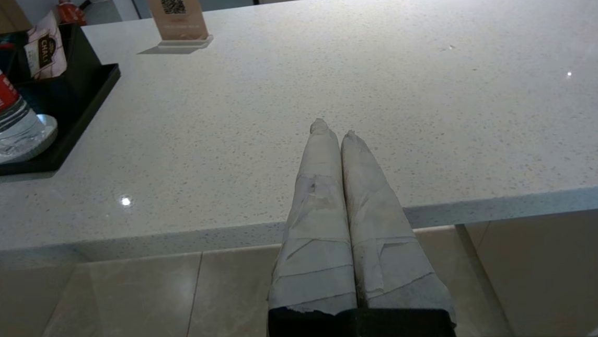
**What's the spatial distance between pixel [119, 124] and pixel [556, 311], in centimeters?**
My estimate is 107.6 centimeters.

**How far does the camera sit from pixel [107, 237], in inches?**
14.0 inches or so.

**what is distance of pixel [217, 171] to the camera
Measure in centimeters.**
I'd estimate 40.1 centimeters.

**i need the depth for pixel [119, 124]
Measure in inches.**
Looks like 19.4 inches.

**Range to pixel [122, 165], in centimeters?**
The depth is 43.0 centimeters.

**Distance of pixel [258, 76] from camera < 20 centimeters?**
no

